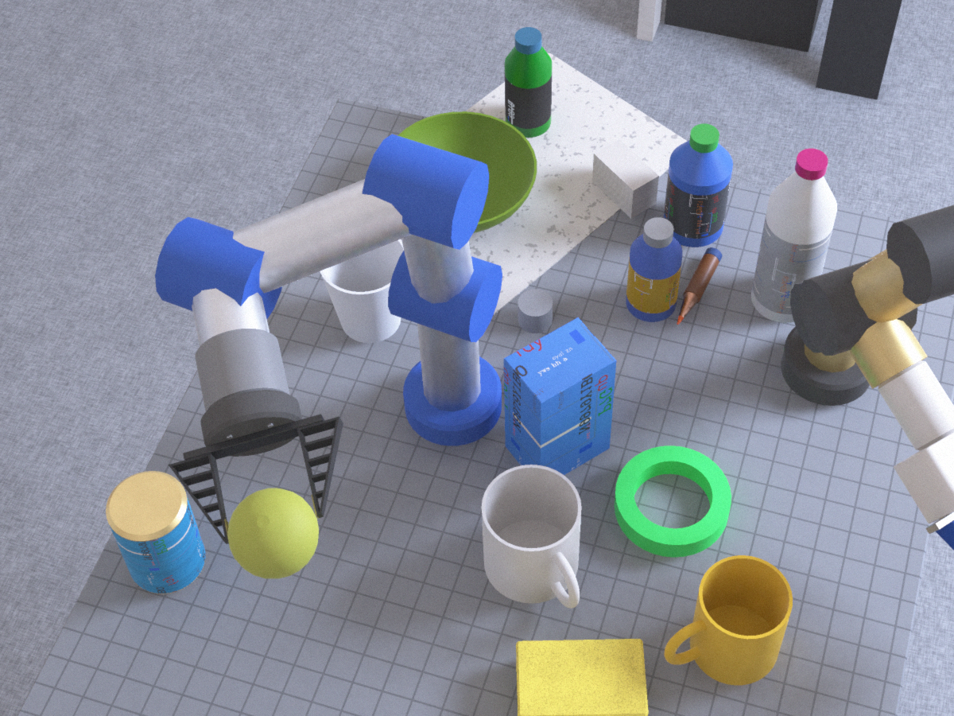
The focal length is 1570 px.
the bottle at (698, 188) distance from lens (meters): 1.65
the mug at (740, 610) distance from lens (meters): 1.46
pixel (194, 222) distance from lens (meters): 1.32
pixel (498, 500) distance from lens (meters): 1.47
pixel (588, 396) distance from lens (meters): 1.47
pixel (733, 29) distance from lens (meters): 3.19
